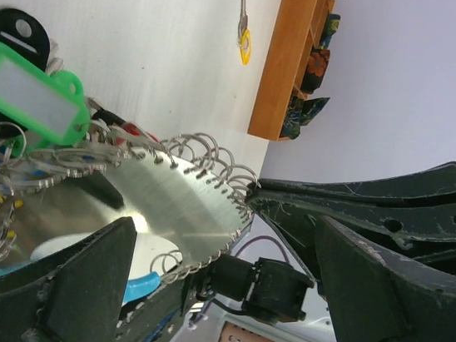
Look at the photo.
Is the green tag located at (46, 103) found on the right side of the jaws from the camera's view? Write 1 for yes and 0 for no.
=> 0
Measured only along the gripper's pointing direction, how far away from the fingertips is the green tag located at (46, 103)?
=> The green tag located at (46, 103) is 23 millimeters ahead.
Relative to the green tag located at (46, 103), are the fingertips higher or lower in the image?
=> In the image, the fingertips appear lower than the green tag located at (46, 103).
